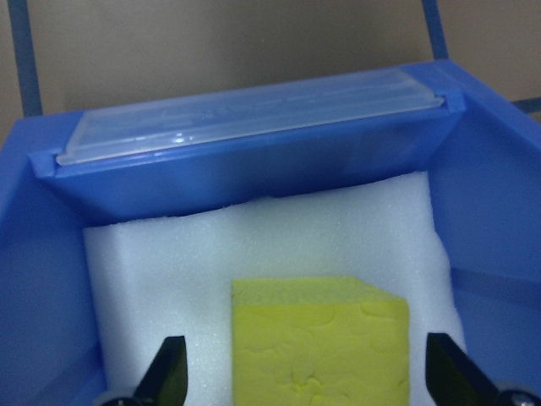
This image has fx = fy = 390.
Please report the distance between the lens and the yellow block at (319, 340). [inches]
The photo places the yellow block at (319, 340) at a depth of 5.1 in.

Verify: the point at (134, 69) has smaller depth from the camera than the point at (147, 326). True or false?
False.

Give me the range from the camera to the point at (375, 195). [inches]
Seen from the camera, the point at (375, 195) lies at a depth of 7.7 in.

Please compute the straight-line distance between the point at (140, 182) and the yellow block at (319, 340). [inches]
The estimated distance from the yellow block at (319, 340) to the point at (140, 182) is 3.7 in.

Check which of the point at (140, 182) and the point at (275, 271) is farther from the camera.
Out of the point at (140, 182) and the point at (275, 271), the one further from the camera is the point at (275, 271).

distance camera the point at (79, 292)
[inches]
Seen from the camera, the point at (79, 292) lies at a depth of 6.5 in.

